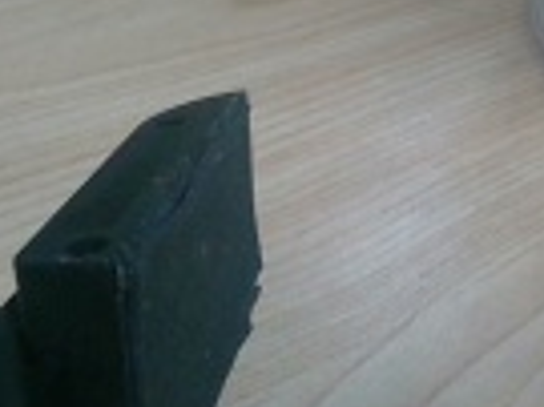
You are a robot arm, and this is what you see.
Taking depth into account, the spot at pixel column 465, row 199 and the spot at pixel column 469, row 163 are 1.1 cm apart.
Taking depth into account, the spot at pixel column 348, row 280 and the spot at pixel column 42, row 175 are 6.2 cm apart.
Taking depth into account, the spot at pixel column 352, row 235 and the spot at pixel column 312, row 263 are 1.1 cm apart.
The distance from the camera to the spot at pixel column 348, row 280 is 16.9 cm.
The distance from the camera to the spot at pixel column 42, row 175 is 18.0 cm.
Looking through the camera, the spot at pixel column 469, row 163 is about 18.9 cm away.
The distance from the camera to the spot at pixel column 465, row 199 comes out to 18.2 cm.
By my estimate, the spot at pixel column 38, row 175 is 18.0 cm from the camera.
